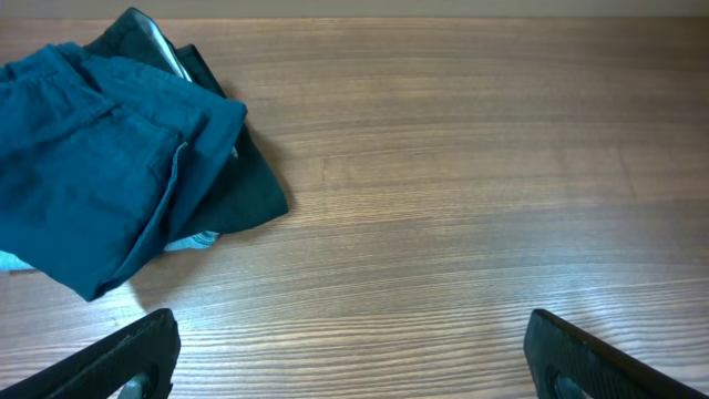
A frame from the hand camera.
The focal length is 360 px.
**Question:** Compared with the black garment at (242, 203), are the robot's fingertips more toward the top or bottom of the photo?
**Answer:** Bottom

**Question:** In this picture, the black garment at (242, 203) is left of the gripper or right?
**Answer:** Left

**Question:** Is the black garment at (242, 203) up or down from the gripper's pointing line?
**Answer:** Down

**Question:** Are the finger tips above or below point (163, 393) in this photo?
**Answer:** Above

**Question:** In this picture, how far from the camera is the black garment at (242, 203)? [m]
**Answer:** ~0.436 m

